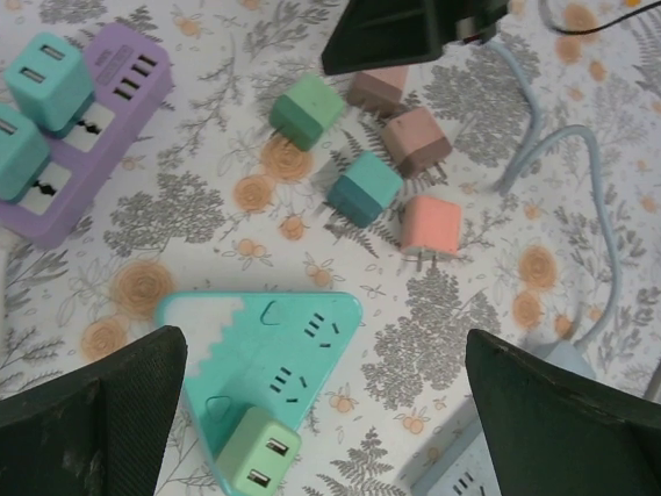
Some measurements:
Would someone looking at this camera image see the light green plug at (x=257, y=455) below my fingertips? Yes.
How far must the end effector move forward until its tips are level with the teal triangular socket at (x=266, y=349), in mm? 70 mm in the pointing direction.
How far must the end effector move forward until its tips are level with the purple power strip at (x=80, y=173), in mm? 153 mm in the pointing direction.
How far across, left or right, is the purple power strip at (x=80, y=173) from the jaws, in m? 0.155 m to the left.
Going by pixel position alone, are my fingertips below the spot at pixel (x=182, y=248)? Yes.
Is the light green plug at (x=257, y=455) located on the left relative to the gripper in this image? yes
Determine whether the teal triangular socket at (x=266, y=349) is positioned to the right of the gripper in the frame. no
